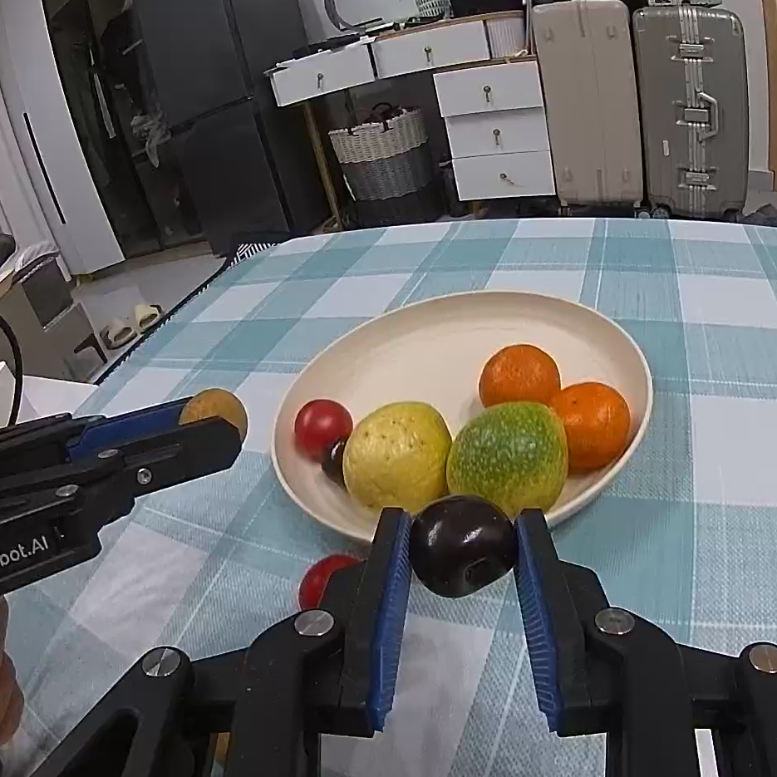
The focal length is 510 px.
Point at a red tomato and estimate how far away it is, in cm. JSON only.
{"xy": [322, 421], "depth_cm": 25.2}
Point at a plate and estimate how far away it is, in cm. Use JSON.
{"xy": [429, 350], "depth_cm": 32.6}
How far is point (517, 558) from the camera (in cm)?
11.4
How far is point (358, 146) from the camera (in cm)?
159.5
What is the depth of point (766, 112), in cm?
150.6
